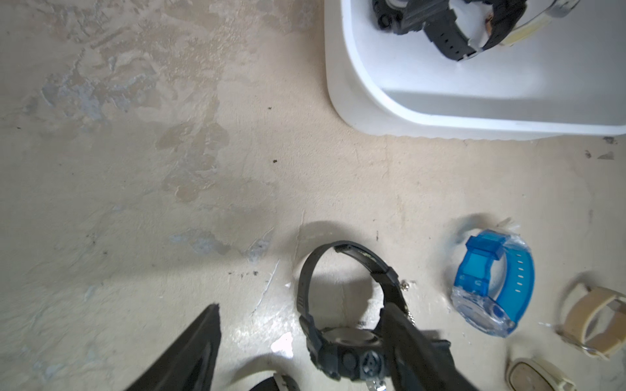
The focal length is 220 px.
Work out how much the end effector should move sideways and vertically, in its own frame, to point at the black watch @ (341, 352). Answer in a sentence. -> To line the gripper up with the black watch @ (341, 352) in its own frame, it should move 2.3 cm right and 4.9 cm down.
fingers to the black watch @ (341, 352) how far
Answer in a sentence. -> The distance from the fingertips to the black watch @ (341, 352) is 5.6 cm.
